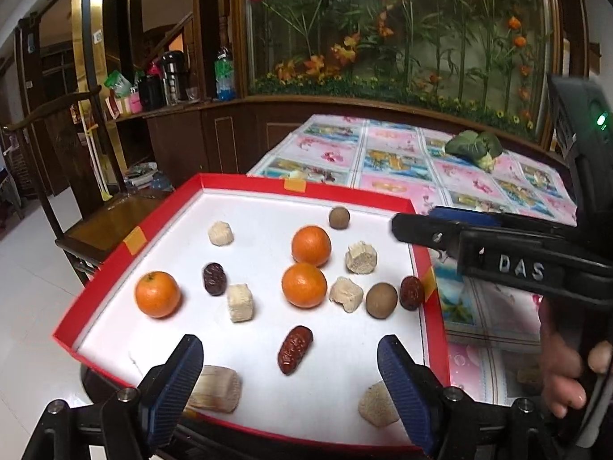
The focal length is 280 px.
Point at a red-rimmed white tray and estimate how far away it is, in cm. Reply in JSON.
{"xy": [128, 248], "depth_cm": 22.4}
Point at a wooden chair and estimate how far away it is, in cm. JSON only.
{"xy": [106, 225], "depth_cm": 82.9}
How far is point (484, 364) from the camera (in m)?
0.159
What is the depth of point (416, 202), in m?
0.351
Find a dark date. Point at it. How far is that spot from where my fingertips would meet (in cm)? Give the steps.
Where the fingertips would meet: pixel (289, 335), depth ≈ 13.1 cm
Dark date: pixel (214, 278), depth ≈ 20.2 cm
Ahead = object depth - fingertip depth = 20.2 - 13.1 = 7.1 cm
Right of the fingertips ≈ -5.7 cm
Down from the fingertips ≈ -2.4 cm
Straight-line distance = √(ahead² + right² + down²) = √(7.1² + (-5.7)² + (-2.4)²) = 9.4 cm
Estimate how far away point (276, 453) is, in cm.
13.1
